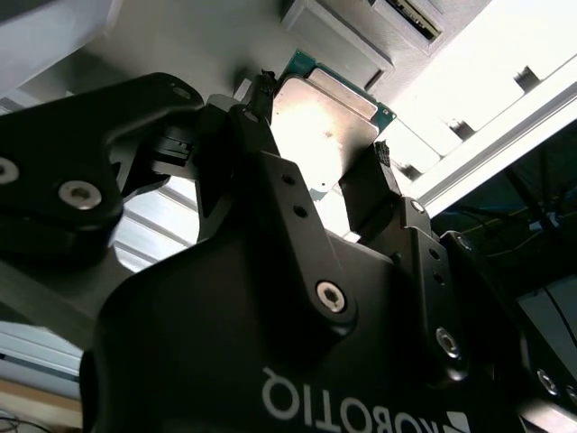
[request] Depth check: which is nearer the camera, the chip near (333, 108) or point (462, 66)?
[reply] That's the chip near (333, 108).
